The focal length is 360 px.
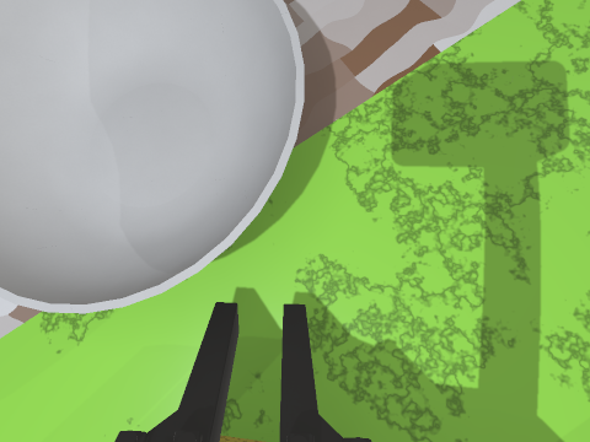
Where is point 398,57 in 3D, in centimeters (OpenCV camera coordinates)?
(5.0, -7.9, 17.4)

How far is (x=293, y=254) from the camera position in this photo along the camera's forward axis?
0.159 metres

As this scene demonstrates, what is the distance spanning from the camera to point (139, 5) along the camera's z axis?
173mm

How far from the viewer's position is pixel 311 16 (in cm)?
18.6

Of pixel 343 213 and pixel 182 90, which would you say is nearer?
pixel 343 213

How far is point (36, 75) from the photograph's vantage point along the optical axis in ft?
0.570

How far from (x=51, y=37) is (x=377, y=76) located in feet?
0.534

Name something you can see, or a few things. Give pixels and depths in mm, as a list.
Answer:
- bowl (107,143): 179 mm

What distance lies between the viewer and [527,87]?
0.532ft

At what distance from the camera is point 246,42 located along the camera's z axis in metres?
0.161

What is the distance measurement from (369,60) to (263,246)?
104mm

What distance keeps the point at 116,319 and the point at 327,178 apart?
0.118 m

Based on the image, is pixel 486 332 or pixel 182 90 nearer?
pixel 486 332

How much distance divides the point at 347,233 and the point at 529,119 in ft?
0.306

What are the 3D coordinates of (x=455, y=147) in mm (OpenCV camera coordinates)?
(71, -32, 160)

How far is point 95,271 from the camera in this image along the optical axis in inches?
5.70

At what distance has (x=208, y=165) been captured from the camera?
0.169 meters
